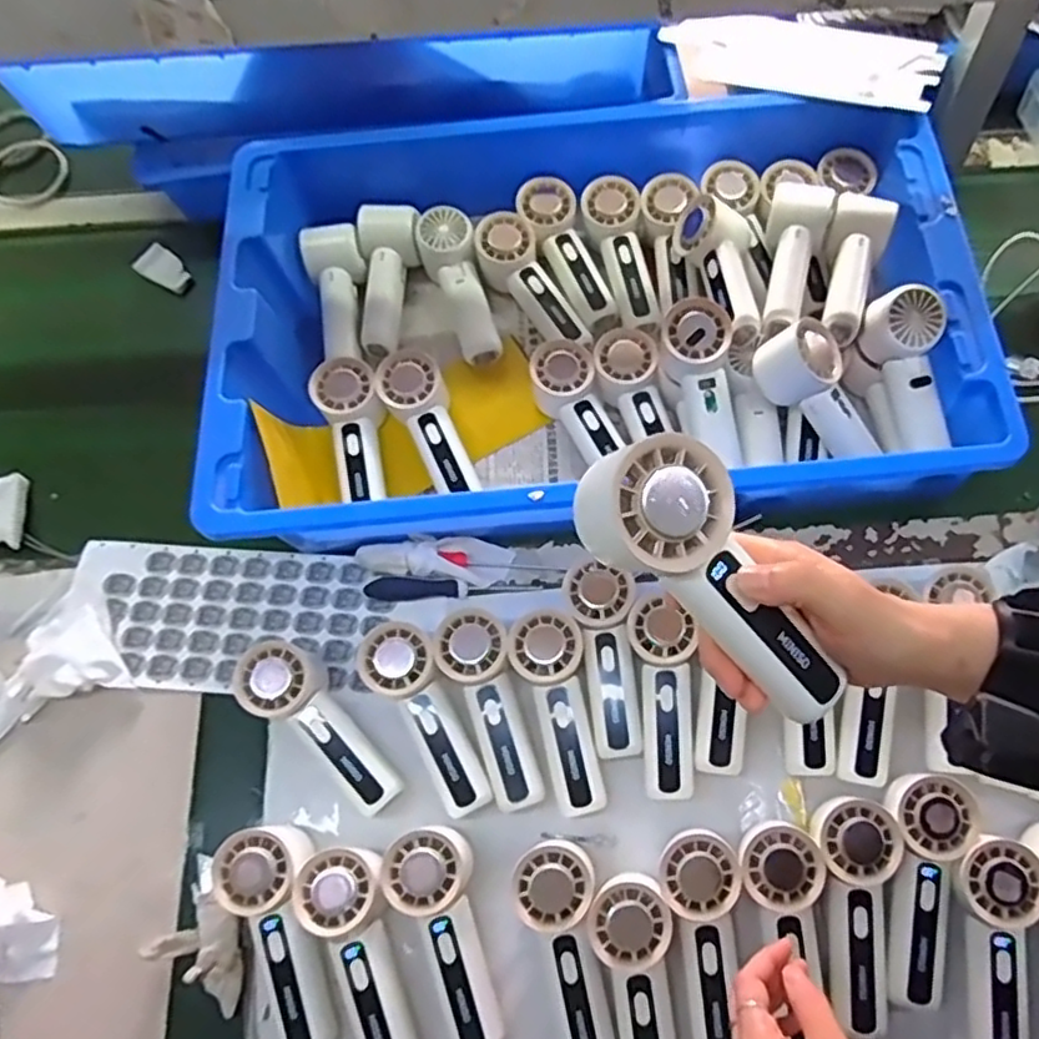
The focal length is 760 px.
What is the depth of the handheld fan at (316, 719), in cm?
58.4
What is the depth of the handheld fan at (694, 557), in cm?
34.3
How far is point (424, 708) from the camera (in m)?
0.565
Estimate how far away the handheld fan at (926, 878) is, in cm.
54.0
